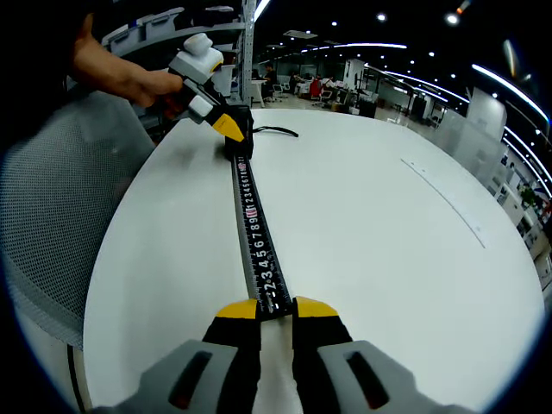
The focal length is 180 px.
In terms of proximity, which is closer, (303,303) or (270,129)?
(303,303)

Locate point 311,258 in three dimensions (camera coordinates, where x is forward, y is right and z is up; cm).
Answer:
(16.1, 2.9, -4.2)

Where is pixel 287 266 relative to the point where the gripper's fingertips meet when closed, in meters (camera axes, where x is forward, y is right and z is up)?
(0.028, 0.003, 0.015)

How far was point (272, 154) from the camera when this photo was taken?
30.9 cm

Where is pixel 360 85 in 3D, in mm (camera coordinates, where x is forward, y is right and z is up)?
(3896, 2295, 3623)

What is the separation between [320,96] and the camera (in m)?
4.220

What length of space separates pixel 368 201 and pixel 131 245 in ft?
0.990

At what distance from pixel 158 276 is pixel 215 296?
6.0cm

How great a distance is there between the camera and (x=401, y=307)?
122 mm

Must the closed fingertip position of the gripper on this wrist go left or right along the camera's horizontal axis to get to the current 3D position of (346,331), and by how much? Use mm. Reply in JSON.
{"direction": "right", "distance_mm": 27}

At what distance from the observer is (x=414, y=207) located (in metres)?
0.230

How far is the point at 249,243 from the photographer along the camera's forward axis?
5.99 inches

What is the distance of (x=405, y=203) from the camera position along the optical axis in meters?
0.236

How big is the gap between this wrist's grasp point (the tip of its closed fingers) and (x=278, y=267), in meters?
0.022

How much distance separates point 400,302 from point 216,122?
12.12 inches

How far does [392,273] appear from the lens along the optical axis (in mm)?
149

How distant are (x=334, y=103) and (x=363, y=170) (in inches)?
184.78

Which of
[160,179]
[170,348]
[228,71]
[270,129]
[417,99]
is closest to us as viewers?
[170,348]

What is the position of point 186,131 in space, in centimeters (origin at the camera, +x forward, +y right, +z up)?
(41.8, -25.4, 22.3)

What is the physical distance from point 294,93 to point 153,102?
581.9 cm

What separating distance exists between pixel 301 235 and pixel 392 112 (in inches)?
241.84

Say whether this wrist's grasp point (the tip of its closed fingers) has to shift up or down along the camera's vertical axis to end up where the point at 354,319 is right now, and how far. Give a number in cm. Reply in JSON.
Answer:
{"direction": "down", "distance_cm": 2.3}

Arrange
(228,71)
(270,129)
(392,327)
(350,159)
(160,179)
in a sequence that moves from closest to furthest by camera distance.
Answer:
(392,327) → (160,179) → (350,159) → (270,129) → (228,71)

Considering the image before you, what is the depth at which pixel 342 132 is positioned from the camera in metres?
0.455

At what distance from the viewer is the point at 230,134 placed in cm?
24.1

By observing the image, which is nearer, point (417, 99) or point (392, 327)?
point (392, 327)

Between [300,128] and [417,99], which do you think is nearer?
[300,128]
